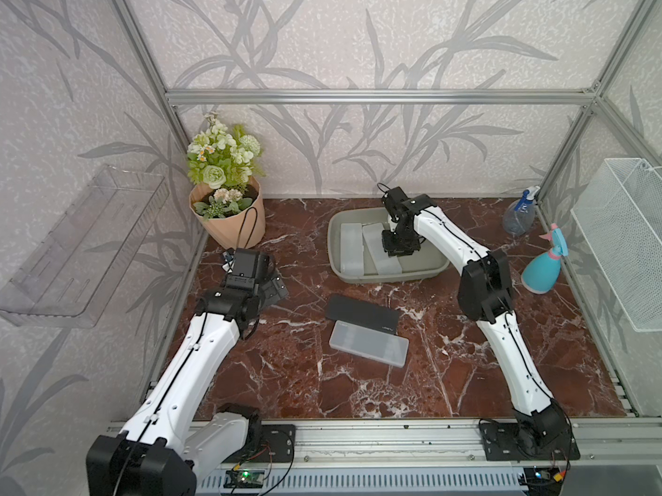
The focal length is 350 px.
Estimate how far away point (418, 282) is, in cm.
101.5
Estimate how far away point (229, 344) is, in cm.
52.6
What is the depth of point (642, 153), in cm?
79.9
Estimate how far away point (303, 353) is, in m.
0.881
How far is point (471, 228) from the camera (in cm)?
115.2
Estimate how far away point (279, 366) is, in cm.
86.1
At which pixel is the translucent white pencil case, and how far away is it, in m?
(351, 248), 1.066 m
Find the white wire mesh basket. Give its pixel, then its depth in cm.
(651, 267), 78.8 cm
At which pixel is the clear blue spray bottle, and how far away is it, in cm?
(519, 213), 106.4 cm
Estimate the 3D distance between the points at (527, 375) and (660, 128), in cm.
63.8
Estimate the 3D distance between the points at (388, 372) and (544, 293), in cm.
50.2
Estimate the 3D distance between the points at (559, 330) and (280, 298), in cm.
73.6
